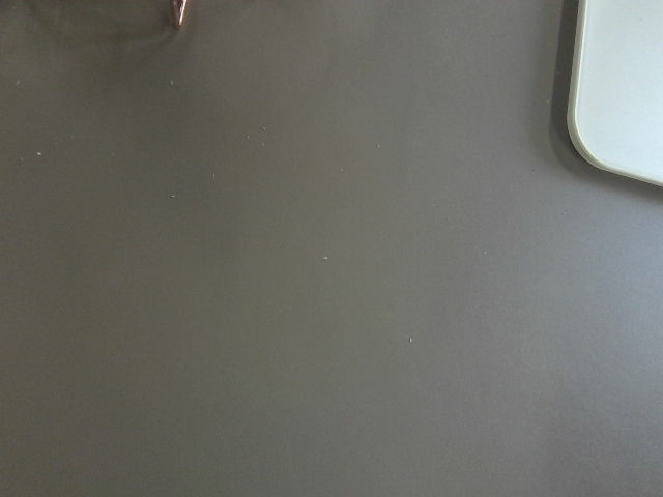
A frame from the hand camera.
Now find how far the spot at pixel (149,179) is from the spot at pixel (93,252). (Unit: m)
0.049
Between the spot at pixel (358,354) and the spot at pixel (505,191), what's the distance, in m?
0.148
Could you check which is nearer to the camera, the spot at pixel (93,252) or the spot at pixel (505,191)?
spot at pixel (93,252)
